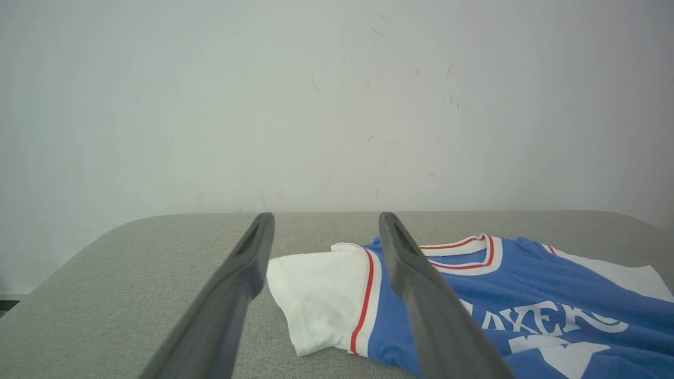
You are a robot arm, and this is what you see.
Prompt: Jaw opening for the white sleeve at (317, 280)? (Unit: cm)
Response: Around 8.5 centimeters across.

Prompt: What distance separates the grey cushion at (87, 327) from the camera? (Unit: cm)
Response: The camera is 24.9 centimeters from the grey cushion at (87, 327).

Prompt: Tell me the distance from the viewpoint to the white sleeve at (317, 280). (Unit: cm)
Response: Its depth is about 28.4 centimeters.

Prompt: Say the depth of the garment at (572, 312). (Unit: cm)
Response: The depth is 23.6 centimeters.

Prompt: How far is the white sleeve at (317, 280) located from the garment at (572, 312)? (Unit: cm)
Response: Straight line: 25.1 centimeters.

